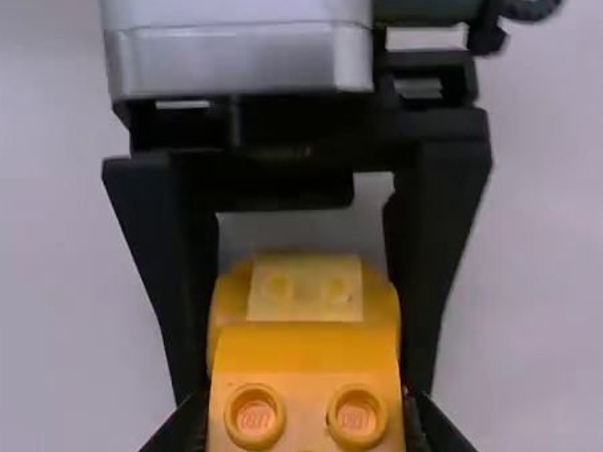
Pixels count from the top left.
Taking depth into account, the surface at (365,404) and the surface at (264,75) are 2.1 inches apart.
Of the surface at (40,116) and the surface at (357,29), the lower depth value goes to the surface at (357,29).
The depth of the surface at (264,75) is 3.0 inches.
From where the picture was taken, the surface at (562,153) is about 9.6 inches away.
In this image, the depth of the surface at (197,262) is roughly 5.6 inches.
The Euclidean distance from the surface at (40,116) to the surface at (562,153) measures 9.9 inches.
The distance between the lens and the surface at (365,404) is 3.3 inches.
